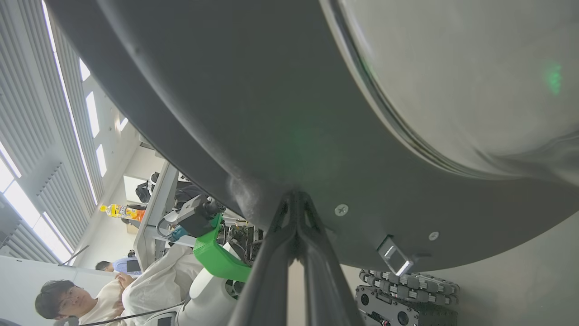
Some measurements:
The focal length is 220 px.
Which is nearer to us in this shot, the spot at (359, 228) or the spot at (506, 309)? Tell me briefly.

The spot at (359, 228), it seems.

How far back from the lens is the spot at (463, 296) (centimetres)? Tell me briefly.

43.9cm.

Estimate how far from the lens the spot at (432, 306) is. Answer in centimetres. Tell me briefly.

That's 39.7cm.

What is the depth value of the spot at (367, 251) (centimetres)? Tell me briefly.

13.7cm.

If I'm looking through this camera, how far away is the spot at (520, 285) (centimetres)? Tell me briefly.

Approximately 37.5cm.

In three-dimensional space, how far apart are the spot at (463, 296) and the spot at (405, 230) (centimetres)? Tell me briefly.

About 47.8cm apart.

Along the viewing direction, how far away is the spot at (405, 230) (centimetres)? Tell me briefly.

Looks like 13.8cm.

